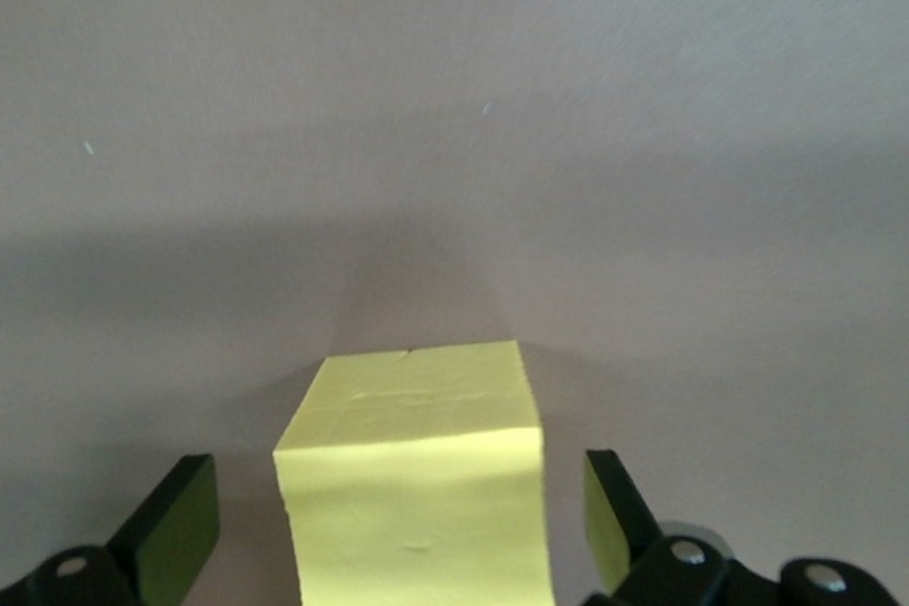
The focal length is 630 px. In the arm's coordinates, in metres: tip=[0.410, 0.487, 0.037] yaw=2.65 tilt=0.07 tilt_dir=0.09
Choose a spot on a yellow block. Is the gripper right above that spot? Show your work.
Yellow block: at (415, 502)
Spot straight below the gripper: (401, 463)
Offset right in the image ≈ 0.007 m
Offset up in the image ≈ 0.008 m, ignoring height (the point only appears below the landing spot because of the viewpoint)
Image right, in the arm's axes = (cos(yaw), sin(yaw)) = (cos(2.65), sin(2.65)) = (-0.882, 0.472)
Image up, in the arm's axes = (-sin(yaw), cos(yaw)) = (-0.472, -0.882)
Move = offset right * image right + offset up * image up = 0.007 * (-0.882, 0.472) + 0.008 * (-0.472, -0.882) = (-0.010, -0.004) m
New position = tip + move = (0.410, 0.487) + (-0.010, -0.004) = (0.400, 0.483) m
Length of the move = sqrt((-0.010)^2 + (-0.004)^2) = 0.011 m
Lined up (within 0.02 m)? 0.011 < 0.02, so yes
